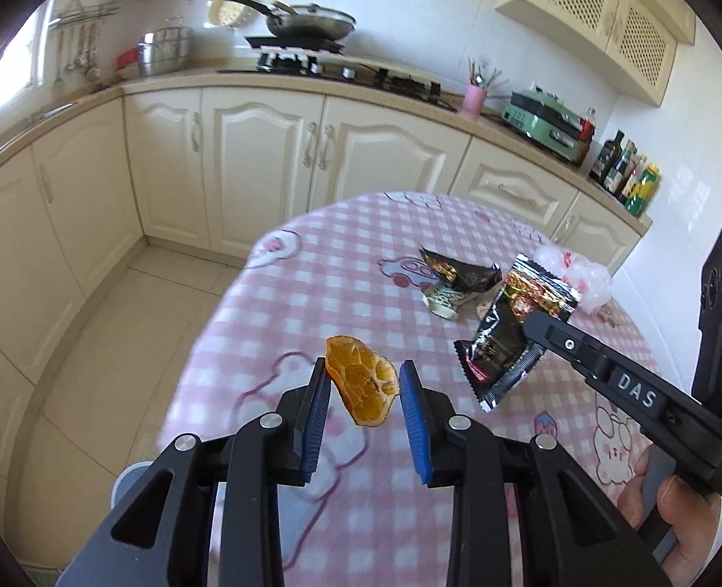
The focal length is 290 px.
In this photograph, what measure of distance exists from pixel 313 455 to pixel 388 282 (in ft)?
0.611

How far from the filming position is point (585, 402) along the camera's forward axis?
0.198 m

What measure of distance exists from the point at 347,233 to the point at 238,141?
73.5 centimetres

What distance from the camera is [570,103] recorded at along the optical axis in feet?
2.904

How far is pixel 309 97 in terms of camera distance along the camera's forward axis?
65.4cm

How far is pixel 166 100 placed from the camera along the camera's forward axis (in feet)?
2.110

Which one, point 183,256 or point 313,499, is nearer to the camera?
point 313,499

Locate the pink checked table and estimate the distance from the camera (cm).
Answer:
[345,281], 23.8 cm

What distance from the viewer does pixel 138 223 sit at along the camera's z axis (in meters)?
1.009

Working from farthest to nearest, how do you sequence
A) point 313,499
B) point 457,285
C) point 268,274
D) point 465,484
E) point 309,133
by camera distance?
point 309,133
point 457,285
point 268,274
point 313,499
point 465,484

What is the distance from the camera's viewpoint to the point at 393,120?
679 mm

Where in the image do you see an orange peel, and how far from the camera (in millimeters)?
[361,387], 115 millimeters

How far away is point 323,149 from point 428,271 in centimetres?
65.5

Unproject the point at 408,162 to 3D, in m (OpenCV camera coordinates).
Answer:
(0.135, -0.373, 0.762)

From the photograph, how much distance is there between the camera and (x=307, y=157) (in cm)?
78.6

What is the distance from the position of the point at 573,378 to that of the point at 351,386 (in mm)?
238

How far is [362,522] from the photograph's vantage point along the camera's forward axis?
11.7 centimetres

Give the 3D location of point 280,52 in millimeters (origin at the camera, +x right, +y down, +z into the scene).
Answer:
(-269, -796, 684)

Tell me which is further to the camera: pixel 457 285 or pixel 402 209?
pixel 402 209

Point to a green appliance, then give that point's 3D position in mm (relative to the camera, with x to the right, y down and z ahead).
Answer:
[546, 121], at (610, -569, 683)

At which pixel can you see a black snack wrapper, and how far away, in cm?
(513, 337), 17.3 cm
